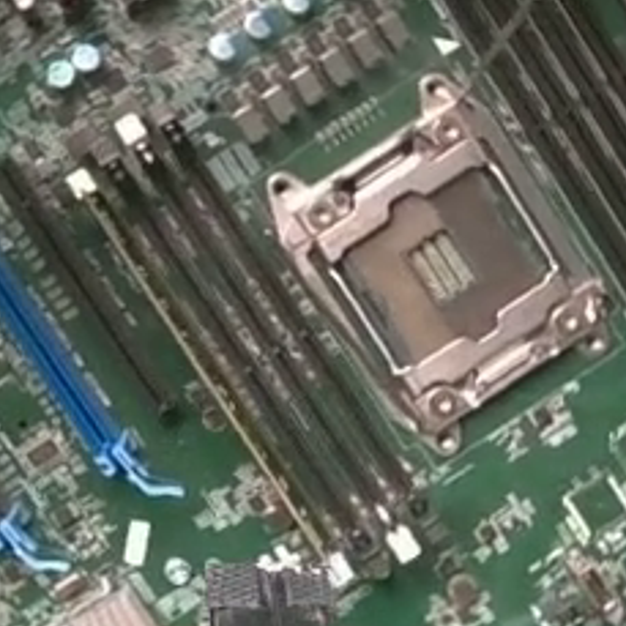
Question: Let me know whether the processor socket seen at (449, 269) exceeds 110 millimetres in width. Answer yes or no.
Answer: No.

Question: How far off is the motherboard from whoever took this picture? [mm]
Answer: Roughly 332 millimetres.

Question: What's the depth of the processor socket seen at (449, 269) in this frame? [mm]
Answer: Roughly 335 millimetres.

